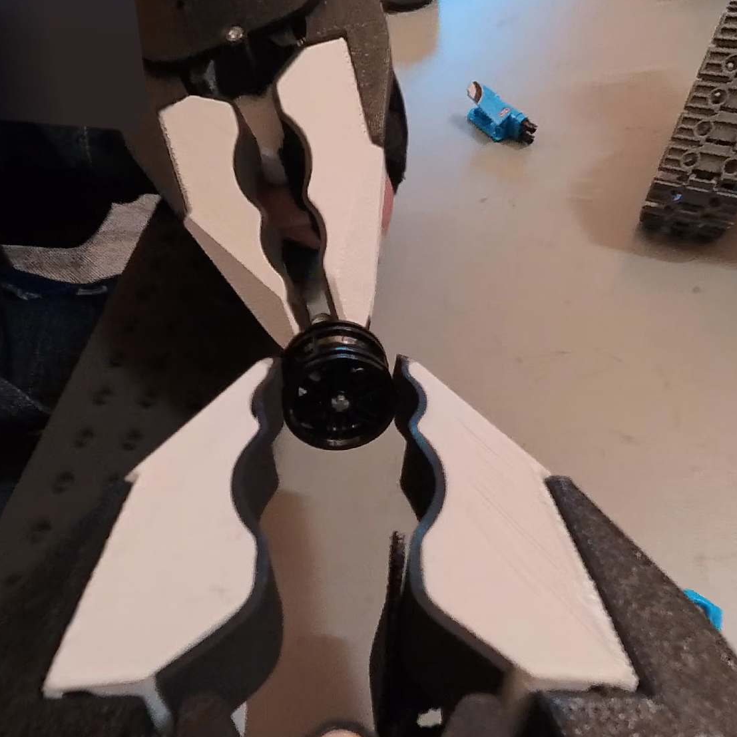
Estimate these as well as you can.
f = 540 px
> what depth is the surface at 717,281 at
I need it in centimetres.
26.1 cm
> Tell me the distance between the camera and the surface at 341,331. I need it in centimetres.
14.3 cm
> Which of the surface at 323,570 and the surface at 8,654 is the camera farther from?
The surface at 323,570
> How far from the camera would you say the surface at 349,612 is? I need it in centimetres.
18.7 cm
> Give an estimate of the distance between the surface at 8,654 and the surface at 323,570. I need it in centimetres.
14.6 cm
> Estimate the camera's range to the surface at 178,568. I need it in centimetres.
7.3 cm
